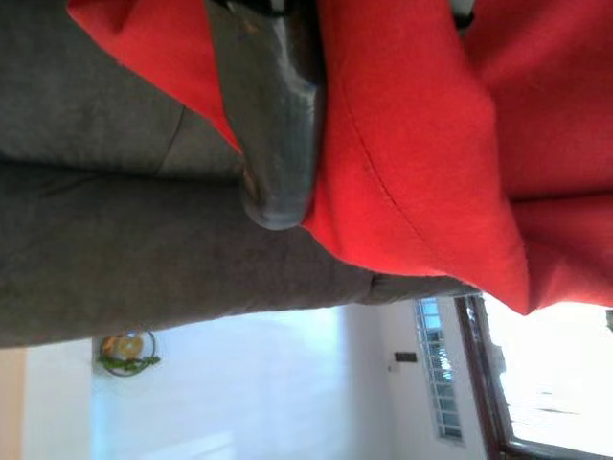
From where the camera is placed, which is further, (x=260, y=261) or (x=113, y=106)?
(x=260, y=261)

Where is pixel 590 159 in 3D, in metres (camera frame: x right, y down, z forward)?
(0.060, -0.015, 0.081)

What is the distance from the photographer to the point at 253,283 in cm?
61.0

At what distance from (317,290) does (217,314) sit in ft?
0.623

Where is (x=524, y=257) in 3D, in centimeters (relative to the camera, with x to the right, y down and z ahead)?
(3.8, 0.5, 6.7)

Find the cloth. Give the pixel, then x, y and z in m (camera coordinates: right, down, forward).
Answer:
(421, 145), at (0.016, -0.012, 0.055)

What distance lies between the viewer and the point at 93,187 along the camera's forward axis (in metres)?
0.483

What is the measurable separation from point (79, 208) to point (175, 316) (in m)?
0.201

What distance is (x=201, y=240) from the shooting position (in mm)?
547

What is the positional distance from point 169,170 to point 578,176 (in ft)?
1.777

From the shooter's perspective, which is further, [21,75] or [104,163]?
[104,163]

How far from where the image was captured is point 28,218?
17.59 inches

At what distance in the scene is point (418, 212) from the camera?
0.061 m

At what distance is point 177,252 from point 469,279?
1.664 feet

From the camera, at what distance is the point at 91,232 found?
0.476 meters

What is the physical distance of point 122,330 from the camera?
0.530 metres

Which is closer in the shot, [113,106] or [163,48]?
[163,48]

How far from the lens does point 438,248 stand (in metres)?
0.066
